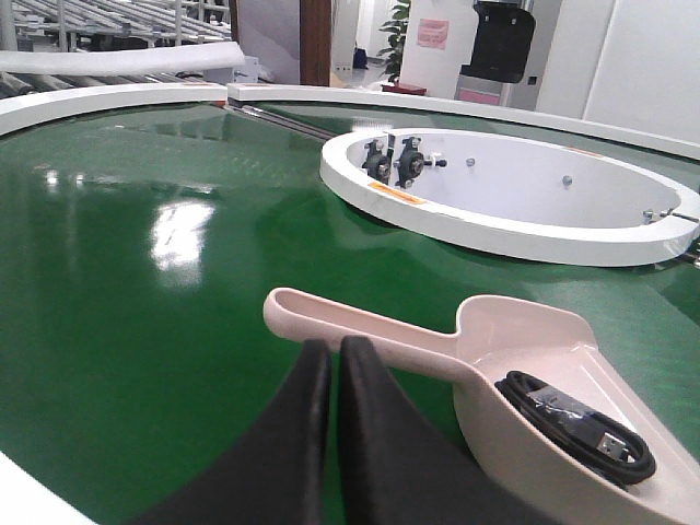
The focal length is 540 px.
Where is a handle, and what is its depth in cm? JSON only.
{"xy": [298, 316], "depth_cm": 28.0}
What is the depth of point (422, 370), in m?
0.30
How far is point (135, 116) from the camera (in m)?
1.09
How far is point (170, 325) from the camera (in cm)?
42.1
